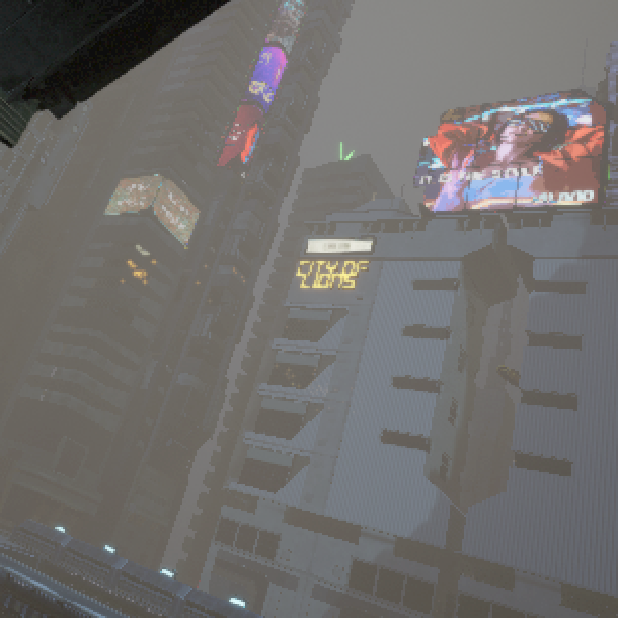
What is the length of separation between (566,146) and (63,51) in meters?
77.9

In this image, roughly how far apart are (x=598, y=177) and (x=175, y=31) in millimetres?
73714

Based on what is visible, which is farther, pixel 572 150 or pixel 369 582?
pixel 572 150

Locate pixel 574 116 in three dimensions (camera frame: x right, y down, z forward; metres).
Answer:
(29.75, -22.83, 79.63)

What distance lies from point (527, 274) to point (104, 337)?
4917cm

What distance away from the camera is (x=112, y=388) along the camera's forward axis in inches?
2959

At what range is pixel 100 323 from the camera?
7290 cm

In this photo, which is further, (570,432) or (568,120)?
(568,120)

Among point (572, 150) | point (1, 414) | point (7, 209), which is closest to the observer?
point (7, 209)

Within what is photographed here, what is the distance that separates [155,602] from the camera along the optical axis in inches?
1742

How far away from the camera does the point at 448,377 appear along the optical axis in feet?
244

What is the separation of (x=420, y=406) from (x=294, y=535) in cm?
1846

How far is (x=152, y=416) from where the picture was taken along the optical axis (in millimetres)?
77555

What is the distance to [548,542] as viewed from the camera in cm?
6129

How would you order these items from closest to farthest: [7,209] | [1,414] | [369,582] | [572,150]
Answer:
1. [7,209]
2. [369,582]
3. [1,414]
4. [572,150]

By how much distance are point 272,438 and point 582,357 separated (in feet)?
107

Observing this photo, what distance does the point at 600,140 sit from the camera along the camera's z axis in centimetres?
7675

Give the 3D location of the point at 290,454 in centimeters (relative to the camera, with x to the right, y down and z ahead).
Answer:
(-274, 1573, 7537)

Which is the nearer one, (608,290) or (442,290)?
(608,290)

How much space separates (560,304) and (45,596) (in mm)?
55355

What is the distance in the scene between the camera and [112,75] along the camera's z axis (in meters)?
9.50

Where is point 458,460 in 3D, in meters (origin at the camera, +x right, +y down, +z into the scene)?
(15.35, 15.89, 77.43)

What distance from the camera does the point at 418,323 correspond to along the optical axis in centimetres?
7583
